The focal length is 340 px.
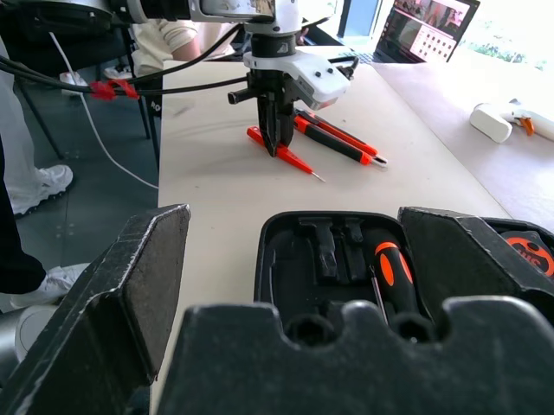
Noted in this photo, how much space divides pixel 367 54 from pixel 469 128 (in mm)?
597

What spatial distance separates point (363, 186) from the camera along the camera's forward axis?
37.7cm

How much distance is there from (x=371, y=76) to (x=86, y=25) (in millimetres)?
450

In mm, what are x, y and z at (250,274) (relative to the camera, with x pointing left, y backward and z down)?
(20, -290, 58)

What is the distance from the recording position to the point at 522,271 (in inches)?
2.39

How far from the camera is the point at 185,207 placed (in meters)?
0.099

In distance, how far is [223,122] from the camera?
45.3cm

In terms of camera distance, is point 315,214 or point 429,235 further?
point 315,214

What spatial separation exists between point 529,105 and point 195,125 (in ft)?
1.619

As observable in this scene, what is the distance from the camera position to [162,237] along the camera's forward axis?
3.04 inches

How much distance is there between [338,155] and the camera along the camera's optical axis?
16.52 inches

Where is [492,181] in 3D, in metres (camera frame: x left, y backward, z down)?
(-0.254, -0.396, -0.027)

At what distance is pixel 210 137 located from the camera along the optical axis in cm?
42.8

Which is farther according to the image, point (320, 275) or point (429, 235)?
point (320, 275)

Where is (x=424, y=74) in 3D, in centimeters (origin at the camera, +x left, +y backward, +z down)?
(-27.3, -62.0, -23.8)

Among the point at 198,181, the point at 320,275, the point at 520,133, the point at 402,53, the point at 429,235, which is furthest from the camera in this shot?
the point at 402,53

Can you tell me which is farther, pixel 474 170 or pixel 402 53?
pixel 402 53

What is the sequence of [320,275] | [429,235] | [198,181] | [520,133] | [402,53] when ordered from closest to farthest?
1. [429,235]
2. [320,275]
3. [198,181]
4. [520,133]
5. [402,53]

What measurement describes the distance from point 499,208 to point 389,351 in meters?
0.383

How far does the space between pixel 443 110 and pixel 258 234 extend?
1.243 feet

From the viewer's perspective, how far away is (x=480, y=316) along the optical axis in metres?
0.052

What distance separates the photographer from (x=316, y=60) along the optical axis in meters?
0.333

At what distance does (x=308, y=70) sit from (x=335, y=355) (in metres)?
0.310
